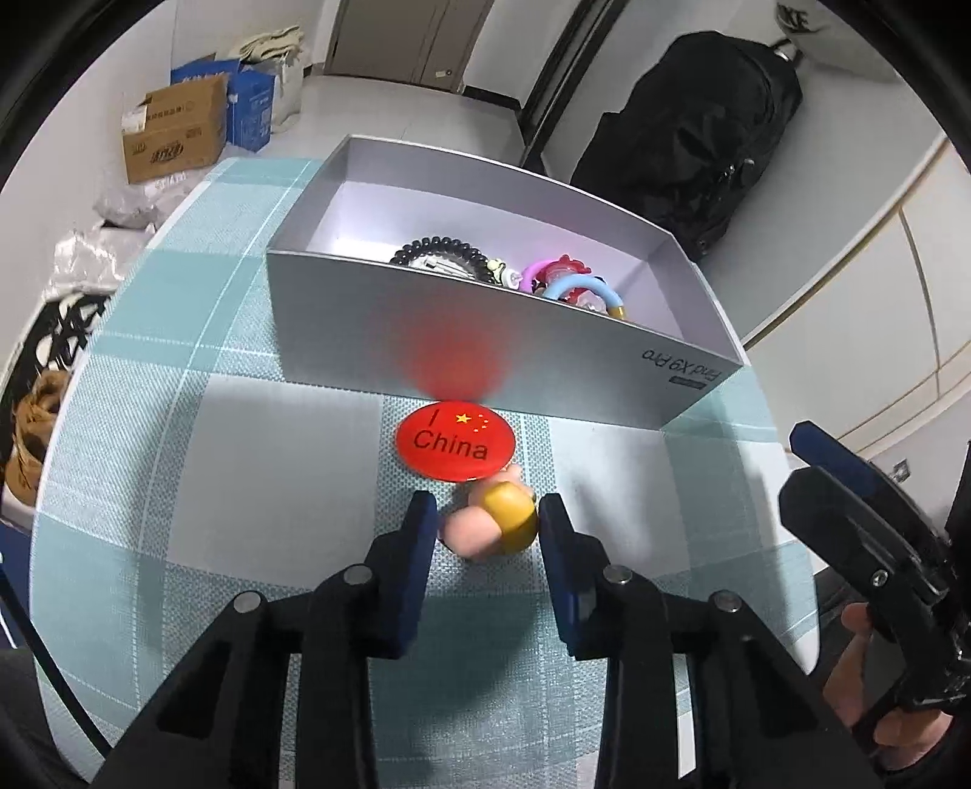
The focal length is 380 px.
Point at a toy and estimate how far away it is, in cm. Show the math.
Position in the image: (500, 521)
Edge pixels: (444, 543), (534, 499)
Apparent size = √((534 - 444)² + (543 - 499)²) = 100 px
Actual size ≈ 3.1 cm
Distance = focal length · actual size / apparent size = 380 · 3.1 / 100 = 11.8 cm
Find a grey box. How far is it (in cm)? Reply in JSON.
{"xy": [358, 321], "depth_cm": 10.6}
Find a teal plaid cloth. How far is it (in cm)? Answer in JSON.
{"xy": [200, 477], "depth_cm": 10.1}
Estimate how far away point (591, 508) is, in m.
0.148
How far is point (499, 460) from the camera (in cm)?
12.1
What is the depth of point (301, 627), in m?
0.065
